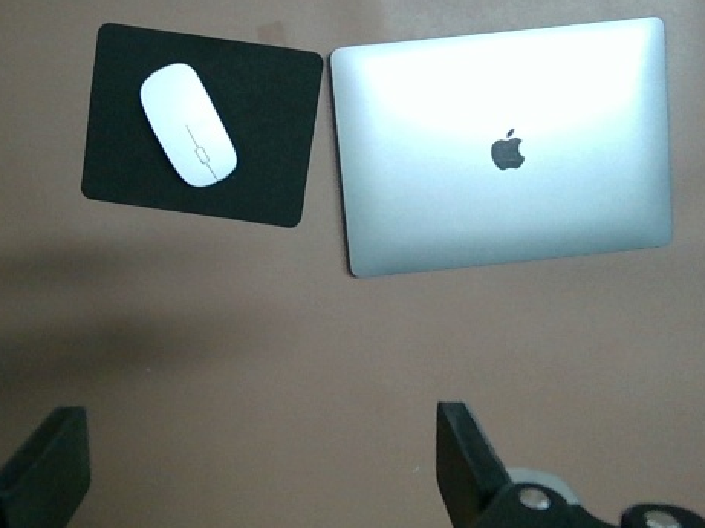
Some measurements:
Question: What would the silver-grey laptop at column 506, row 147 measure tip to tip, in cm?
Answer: 30 centimeters

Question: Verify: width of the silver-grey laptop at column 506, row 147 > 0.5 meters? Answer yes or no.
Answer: no

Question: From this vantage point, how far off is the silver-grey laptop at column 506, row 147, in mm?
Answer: 541 millimeters

